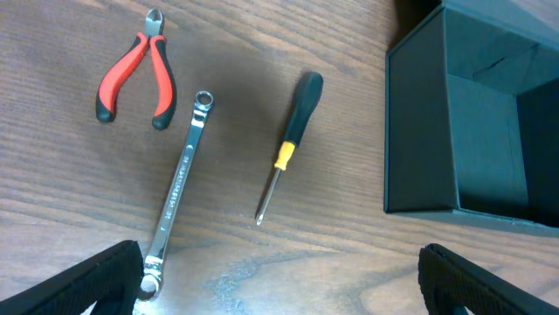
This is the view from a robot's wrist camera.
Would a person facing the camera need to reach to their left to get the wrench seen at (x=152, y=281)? no
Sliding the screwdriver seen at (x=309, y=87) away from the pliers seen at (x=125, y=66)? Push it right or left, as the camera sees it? right
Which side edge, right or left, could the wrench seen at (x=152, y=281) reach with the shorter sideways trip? left
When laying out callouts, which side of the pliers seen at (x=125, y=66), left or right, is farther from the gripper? left
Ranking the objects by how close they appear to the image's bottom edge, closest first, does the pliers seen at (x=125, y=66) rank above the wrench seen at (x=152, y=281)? no
